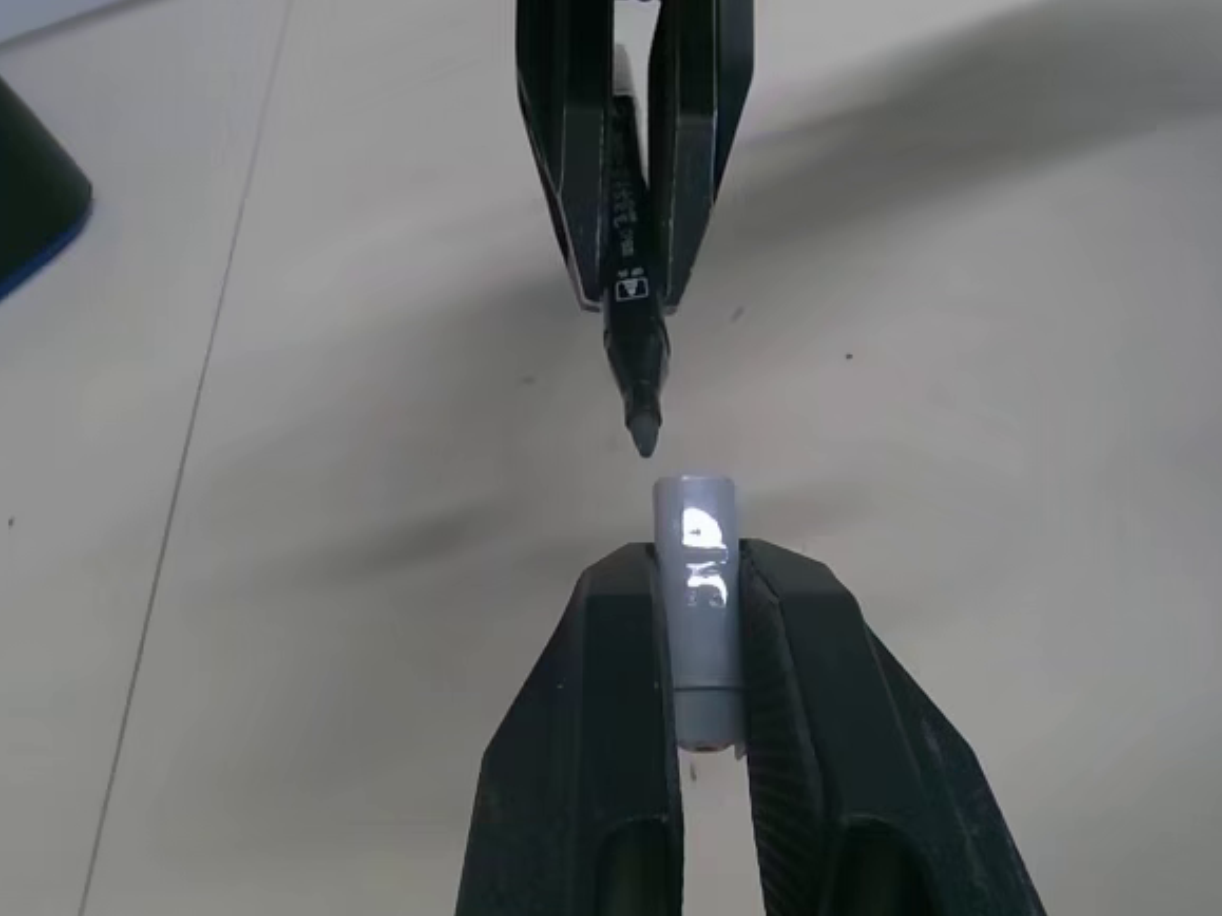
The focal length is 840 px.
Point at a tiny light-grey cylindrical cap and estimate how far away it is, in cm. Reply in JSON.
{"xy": [697, 596], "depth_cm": 9.0}
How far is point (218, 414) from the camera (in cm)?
29.4
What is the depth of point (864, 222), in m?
0.260
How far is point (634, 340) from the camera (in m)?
0.123
